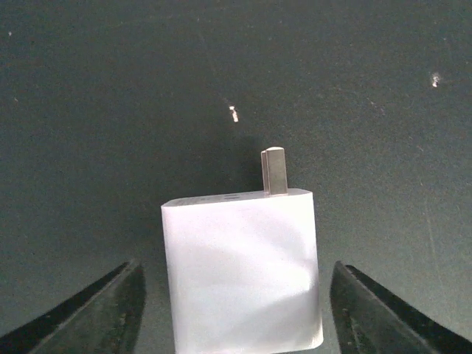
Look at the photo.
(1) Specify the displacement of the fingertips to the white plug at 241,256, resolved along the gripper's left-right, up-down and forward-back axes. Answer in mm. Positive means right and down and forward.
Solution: [1, -11, -1]
